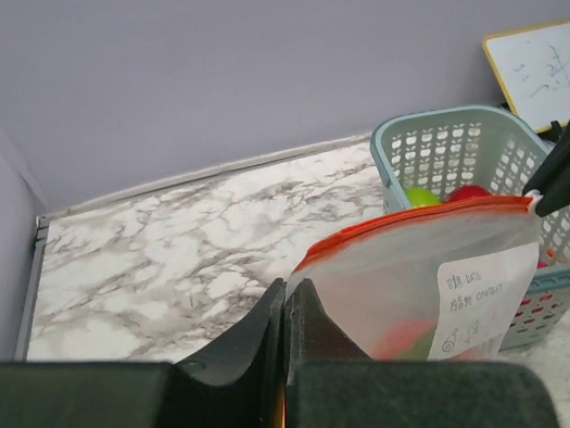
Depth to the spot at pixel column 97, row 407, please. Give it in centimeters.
I'd estimate 3.1 cm.

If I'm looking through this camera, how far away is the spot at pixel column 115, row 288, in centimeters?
Depth: 61.6 cm.

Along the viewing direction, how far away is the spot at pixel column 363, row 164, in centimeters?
Depth: 77.2 cm.

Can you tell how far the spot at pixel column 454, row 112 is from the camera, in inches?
Estimated at 21.2 in.

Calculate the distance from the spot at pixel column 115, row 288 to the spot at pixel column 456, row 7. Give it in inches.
Around 28.9 in, point to point.

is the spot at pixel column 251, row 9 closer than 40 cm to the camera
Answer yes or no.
No.

